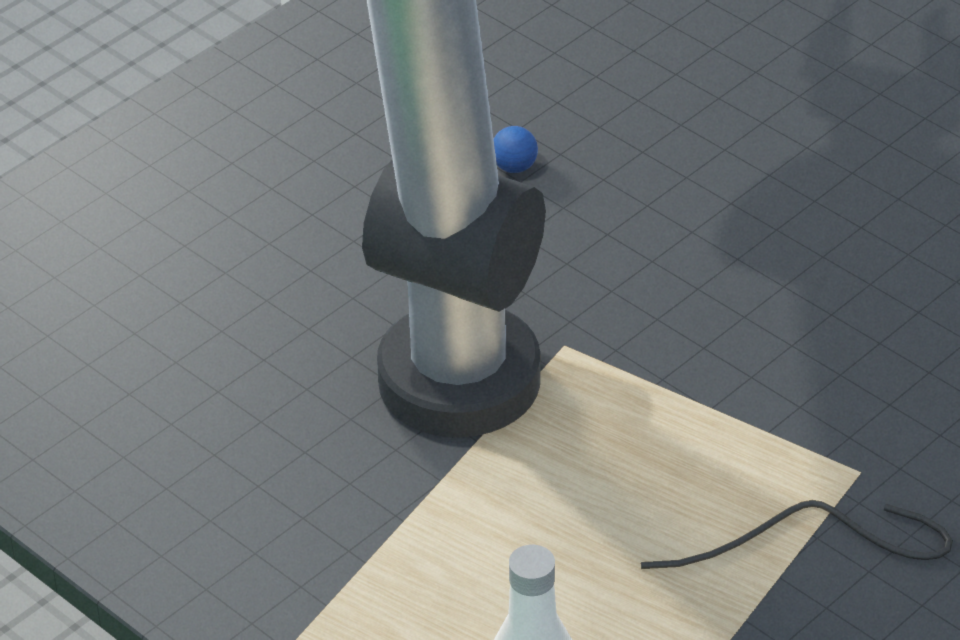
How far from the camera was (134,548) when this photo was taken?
239.3 cm

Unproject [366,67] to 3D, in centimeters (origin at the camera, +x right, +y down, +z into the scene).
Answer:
(-10.0, -22.3, 281.5)

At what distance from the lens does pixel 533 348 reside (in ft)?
8.179

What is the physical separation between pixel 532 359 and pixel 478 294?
134mm

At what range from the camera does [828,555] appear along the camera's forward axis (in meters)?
2.373

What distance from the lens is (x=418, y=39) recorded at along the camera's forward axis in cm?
219.6

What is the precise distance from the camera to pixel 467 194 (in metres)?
2.326

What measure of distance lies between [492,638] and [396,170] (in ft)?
1.147

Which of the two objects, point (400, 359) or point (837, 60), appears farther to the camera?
point (837, 60)

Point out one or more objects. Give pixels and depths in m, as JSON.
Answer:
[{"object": "ball", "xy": [515, 149], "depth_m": 2.677}]

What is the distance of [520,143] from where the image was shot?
2.678 m

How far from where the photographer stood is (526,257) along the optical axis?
2.411m

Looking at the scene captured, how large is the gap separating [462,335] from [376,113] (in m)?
0.395

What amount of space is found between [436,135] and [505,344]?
0.891 feet

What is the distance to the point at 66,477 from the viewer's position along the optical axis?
2.449m

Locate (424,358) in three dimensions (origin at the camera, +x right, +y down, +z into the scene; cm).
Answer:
(-4.3, 3.0, 246.1)

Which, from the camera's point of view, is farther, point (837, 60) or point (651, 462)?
point (837, 60)
